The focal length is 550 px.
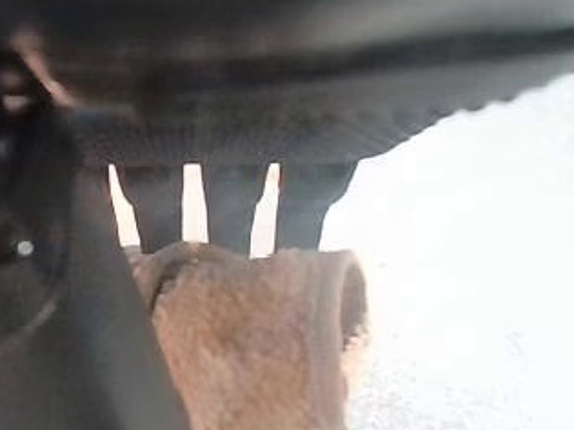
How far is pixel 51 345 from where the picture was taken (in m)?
0.057

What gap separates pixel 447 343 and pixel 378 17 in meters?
0.597

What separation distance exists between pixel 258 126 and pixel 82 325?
31mm

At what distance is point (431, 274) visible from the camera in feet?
2.302

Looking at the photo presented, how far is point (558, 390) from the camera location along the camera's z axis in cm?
53.6

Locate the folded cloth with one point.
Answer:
(264, 354)

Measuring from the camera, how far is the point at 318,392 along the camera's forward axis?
0.113m

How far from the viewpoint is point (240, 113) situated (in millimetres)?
65

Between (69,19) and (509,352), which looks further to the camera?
(509,352)

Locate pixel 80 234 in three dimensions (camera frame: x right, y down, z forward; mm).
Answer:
(-23, 2, 61)

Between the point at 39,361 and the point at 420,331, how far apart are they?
0.615 meters

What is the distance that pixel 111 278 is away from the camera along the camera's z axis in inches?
2.58

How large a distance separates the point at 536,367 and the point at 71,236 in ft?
1.904

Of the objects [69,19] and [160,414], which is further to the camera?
[160,414]

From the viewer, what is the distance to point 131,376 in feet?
0.223

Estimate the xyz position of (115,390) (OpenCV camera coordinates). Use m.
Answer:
(-0.021, 0.022, 0.065)

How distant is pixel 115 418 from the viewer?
0.212ft

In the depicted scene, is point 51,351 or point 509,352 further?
point 509,352
